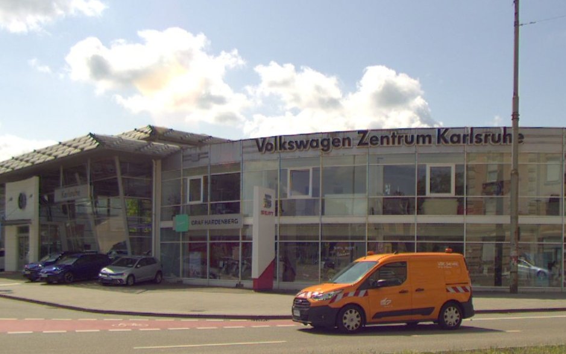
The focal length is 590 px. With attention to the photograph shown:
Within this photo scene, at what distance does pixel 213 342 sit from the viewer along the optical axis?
10.5 meters

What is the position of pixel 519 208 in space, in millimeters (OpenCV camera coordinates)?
(10973, 1450, 27903)

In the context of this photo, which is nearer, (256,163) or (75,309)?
(75,309)

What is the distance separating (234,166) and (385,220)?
8253mm

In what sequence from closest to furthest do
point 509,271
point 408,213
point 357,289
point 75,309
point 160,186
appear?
point 357,289
point 75,309
point 509,271
point 408,213
point 160,186

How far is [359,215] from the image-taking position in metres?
27.9

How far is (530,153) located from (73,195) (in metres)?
29.1

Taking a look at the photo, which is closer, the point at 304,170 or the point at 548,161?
the point at 548,161

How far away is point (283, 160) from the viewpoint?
101 feet

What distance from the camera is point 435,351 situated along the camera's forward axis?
879 cm

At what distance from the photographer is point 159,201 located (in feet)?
113

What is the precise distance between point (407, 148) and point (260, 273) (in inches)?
349

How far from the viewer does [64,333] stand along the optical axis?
1162cm

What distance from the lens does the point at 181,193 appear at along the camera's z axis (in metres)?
34.6

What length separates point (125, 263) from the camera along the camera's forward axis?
3001cm

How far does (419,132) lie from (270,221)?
7871mm

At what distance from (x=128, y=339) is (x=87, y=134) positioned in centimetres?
2127

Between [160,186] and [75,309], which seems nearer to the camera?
[75,309]

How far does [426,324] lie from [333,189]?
777 inches

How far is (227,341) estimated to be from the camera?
430 inches

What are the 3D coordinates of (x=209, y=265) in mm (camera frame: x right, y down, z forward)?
(-4042, 4618, 32140)

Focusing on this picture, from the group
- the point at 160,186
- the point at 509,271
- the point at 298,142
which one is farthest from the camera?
the point at 160,186

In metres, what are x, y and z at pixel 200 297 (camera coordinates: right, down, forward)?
(-3.11, 4.31, 21.78)
